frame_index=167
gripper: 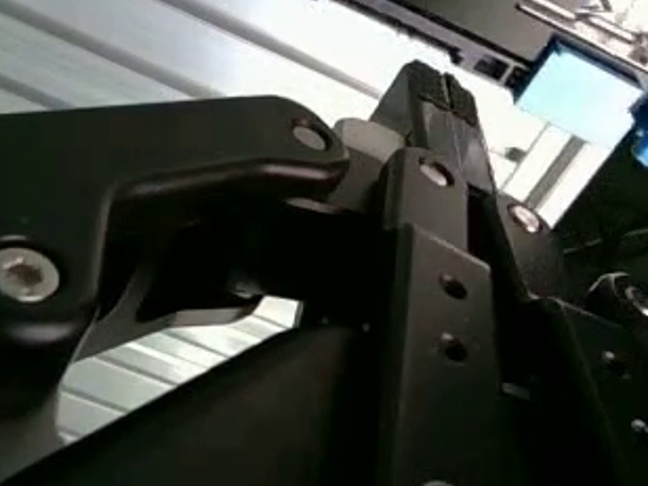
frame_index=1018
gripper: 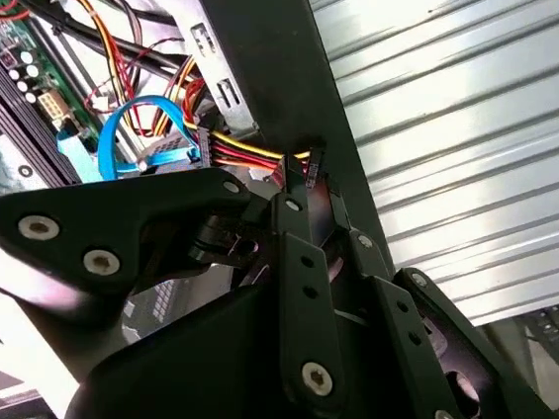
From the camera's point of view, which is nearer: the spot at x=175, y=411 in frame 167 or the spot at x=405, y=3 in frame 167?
The spot at x=175, y=411 in frame 167.
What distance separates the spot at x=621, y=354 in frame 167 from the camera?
Maybe 97 mm.
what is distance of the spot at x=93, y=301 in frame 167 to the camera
Roughly 76 mm.
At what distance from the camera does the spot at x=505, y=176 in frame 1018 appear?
Around 378 mm.
